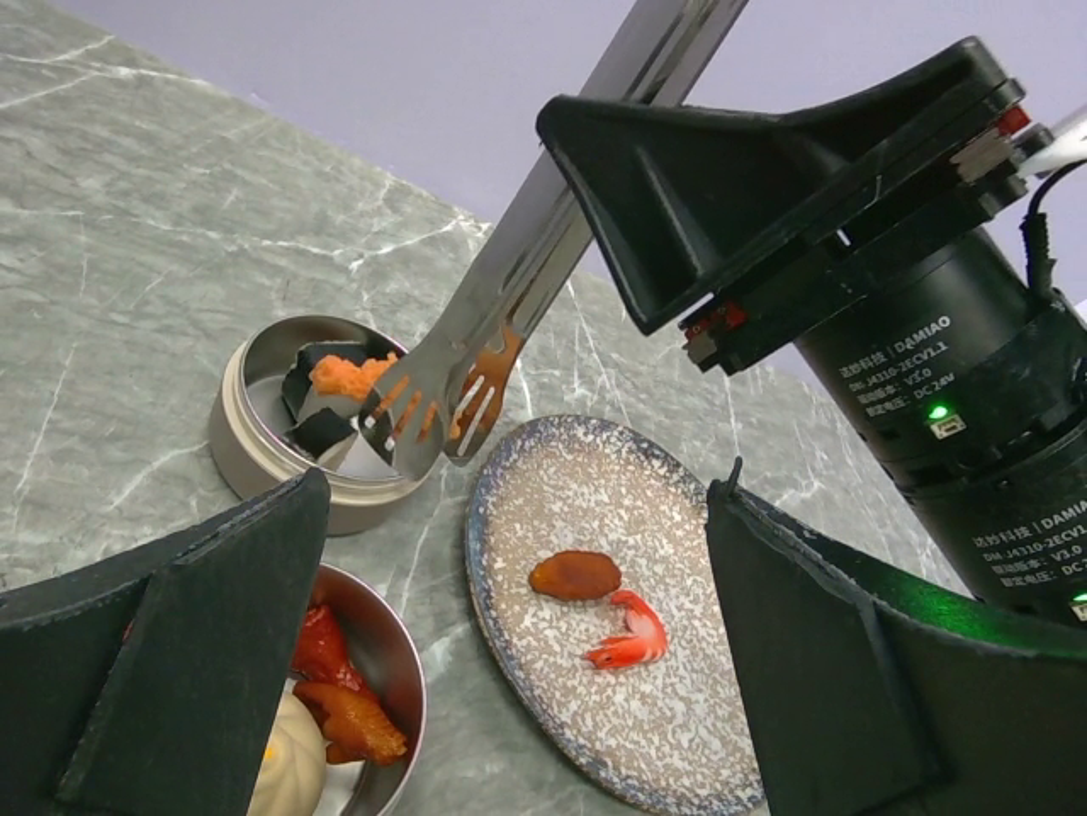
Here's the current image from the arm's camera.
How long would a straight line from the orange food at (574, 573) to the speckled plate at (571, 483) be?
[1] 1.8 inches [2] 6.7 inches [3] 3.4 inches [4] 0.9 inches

3

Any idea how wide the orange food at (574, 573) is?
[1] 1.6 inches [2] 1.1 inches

2

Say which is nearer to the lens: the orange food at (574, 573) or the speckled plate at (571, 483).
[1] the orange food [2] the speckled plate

1

